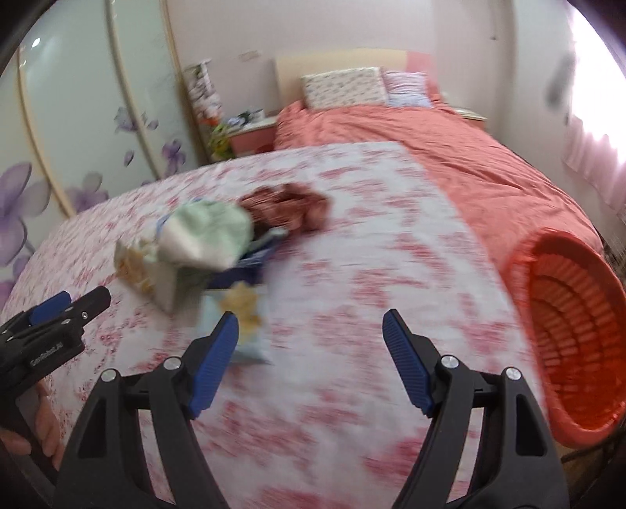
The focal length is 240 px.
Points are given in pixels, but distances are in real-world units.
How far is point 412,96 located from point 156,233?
2.155m

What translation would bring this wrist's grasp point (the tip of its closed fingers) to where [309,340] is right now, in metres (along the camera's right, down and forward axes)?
(-0.003, 0.021, 0.029)

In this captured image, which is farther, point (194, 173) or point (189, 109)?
point (189, 109)

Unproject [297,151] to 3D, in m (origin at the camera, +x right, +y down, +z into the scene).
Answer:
(-0.025, -0.185, 0.400)

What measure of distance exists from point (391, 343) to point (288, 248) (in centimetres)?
14.4

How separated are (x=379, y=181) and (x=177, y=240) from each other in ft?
0.809

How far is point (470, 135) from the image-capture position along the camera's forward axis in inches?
44.81

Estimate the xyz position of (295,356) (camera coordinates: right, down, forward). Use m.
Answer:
(-0.011, 0.067, 0.151)

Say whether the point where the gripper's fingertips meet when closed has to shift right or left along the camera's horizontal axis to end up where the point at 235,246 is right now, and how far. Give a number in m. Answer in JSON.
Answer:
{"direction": "left", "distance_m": 0.060}

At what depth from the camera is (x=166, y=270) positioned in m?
0.178

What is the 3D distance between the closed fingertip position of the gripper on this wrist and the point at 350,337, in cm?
4.1

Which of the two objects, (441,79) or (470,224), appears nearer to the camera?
(470,224)

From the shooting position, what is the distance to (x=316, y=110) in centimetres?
162.9

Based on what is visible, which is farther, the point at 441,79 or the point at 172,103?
the point at 441,79

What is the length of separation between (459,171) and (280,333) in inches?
39.22

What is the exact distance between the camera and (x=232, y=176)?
0.365 meters

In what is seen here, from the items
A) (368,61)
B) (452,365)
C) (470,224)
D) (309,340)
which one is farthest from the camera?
(368,61)

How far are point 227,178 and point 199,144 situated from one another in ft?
7.156

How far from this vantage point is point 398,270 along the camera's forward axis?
19.1 centimetres

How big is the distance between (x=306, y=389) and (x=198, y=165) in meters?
2.378

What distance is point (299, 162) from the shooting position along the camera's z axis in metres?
0.366

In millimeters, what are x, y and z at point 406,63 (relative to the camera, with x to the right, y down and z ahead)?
(859, -1746, 1537)

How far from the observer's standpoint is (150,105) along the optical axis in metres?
1.205

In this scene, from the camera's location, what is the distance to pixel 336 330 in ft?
0.528

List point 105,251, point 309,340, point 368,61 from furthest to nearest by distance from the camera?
point 368,61 → point 105,251 → point 309,340

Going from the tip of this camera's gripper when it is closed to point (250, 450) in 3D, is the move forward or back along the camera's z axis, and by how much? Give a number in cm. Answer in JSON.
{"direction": "back", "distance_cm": 2.3}

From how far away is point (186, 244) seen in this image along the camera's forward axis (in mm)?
173
